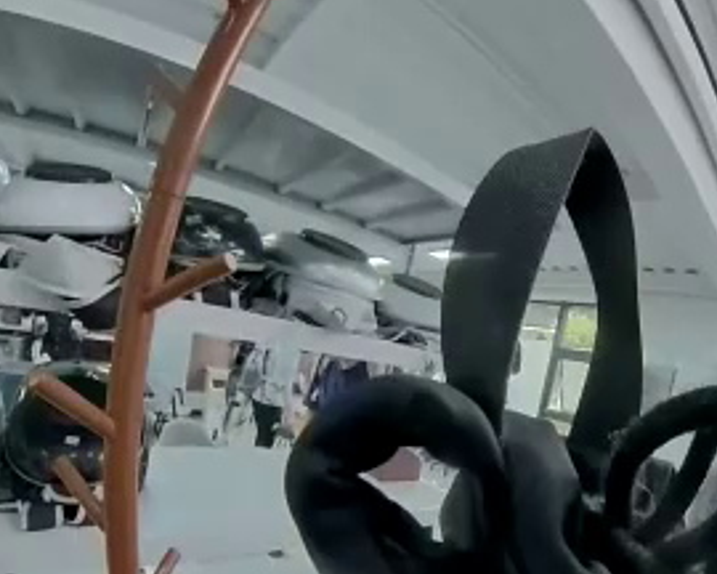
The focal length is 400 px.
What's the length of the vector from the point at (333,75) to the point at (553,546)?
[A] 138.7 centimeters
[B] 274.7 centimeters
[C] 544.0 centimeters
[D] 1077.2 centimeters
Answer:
[B] 274.7 centimeters
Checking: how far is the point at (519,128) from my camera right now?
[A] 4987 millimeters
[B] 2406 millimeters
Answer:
[B] 2406 millimeters
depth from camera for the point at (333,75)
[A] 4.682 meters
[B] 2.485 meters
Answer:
[B] 2.485 meters
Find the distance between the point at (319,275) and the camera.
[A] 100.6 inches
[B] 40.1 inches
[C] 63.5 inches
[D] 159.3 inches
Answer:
[B] 40.1 inches
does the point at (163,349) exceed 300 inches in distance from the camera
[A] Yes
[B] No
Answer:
[B] No
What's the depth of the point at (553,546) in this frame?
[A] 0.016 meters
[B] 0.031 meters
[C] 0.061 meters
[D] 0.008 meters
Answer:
[C] 0.061 meters
